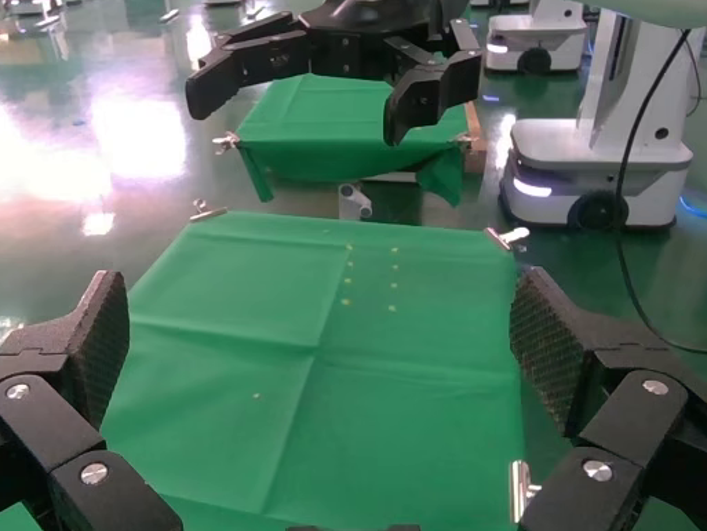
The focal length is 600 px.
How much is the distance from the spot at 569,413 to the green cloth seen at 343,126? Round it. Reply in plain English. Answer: About 144 cm, straight-line.
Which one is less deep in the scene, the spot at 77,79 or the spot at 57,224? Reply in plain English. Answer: The spot at 57,224, I think.
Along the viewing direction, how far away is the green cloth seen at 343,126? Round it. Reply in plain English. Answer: Maybe 152 cm.
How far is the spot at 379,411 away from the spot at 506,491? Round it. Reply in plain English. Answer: Around 16 cm, point to point.
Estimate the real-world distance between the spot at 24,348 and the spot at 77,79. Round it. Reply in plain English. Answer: Around 414 cm, point to point.
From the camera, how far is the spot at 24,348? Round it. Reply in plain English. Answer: 11 cm or so.
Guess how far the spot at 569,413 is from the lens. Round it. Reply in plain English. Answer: It's 13 cm away.
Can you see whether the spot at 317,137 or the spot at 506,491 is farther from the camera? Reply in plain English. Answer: The spot at 317,137 lies farther out.
